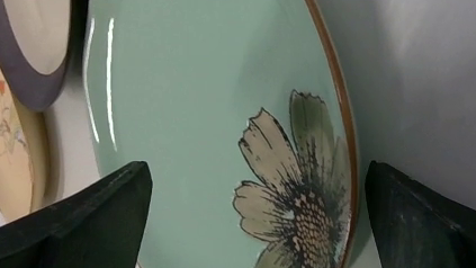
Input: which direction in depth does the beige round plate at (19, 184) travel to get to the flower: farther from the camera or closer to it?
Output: Closer
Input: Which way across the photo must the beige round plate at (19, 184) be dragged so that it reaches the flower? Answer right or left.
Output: Right
